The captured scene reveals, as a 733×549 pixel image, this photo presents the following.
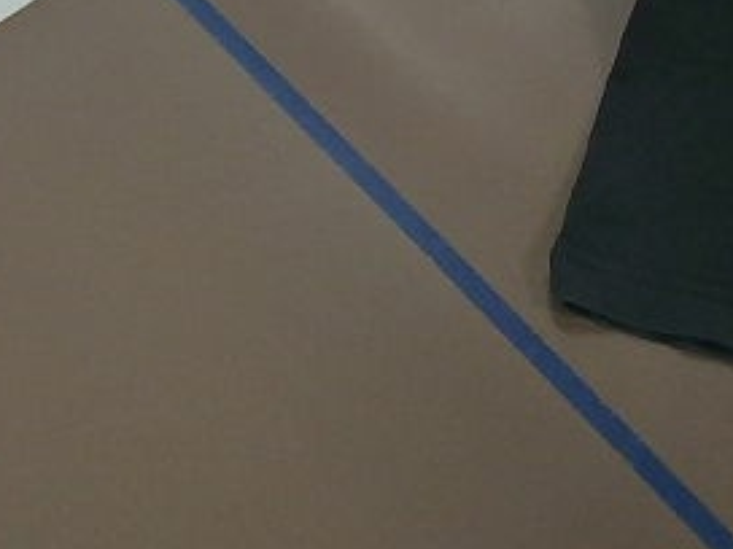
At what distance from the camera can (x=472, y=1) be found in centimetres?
55.6

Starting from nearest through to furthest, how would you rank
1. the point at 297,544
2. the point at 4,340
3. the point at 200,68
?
1. the point at 297,544
2. the point at 4,340
3. the point at 200,68

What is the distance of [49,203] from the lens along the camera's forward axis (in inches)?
20.37

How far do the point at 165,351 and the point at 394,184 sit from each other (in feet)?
0.38

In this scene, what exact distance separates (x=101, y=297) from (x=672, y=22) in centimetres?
27.0

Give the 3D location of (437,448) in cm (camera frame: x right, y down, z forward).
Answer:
(2.6, 6.4, 47.7)

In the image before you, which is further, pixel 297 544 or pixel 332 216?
pixel 332 216

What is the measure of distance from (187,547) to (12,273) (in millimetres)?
134

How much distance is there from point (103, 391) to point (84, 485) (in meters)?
0.04

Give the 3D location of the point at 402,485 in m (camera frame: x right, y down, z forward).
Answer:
(0.013, 0.078, 0.471)

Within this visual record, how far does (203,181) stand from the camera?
0.52m

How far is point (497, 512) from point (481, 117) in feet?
0.55

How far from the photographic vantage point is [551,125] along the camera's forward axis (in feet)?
1.74

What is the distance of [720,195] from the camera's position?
513 millimetres

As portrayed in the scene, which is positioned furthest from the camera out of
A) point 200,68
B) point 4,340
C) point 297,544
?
point 200,68

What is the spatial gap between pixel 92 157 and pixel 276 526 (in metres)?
0.17

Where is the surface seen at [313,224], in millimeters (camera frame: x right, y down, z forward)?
(-22, -20, 513)

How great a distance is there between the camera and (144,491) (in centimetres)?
47.1

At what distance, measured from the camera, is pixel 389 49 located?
0.55m

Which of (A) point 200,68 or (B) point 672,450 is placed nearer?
(B) point 672,450

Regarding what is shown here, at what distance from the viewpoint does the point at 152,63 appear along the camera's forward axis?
0.54 metres

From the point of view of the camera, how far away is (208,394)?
0.48 metres

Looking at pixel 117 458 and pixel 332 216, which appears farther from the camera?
pixel 332 216
